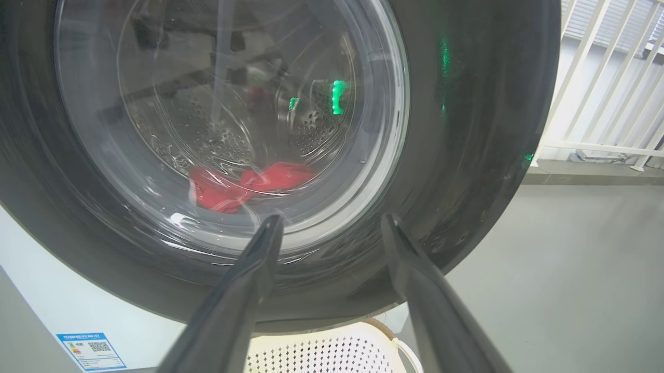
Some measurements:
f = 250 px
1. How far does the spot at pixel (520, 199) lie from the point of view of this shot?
1.266 m
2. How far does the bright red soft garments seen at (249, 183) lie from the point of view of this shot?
0.360 m
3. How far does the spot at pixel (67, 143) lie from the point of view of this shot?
0.227 m
